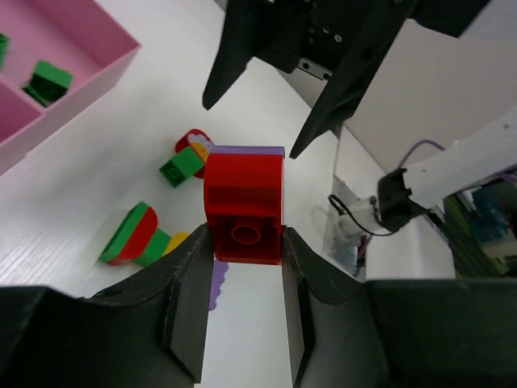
Is the green lego at 186,163 down or up from the green brick at 119,240 as it appears in the image? Answer: up
Is the green lego at 186,163 less than 1 centimetre wide? Answer: No
